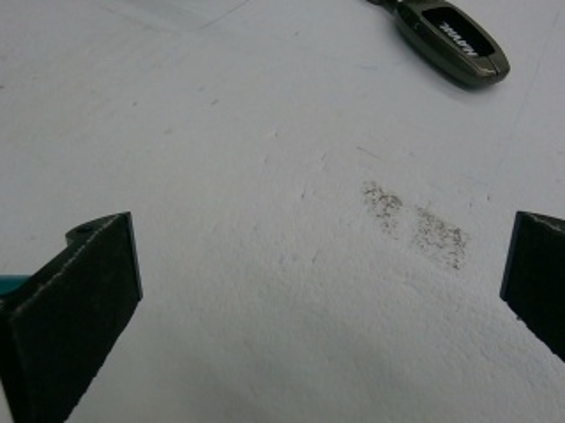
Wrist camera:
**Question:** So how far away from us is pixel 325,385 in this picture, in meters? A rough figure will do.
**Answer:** 0.13 meters

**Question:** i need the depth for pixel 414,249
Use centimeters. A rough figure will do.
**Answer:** 16 centimeters

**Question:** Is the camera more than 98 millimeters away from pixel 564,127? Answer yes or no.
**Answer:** Yes

